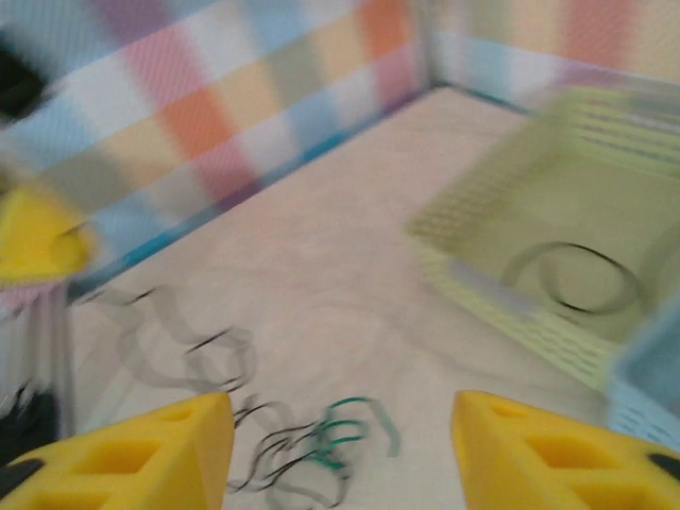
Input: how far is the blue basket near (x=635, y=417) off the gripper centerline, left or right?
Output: right by 0.189 meters
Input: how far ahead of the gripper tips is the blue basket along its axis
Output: 0.124 meters
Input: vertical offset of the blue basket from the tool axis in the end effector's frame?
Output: down by 0.135 meters
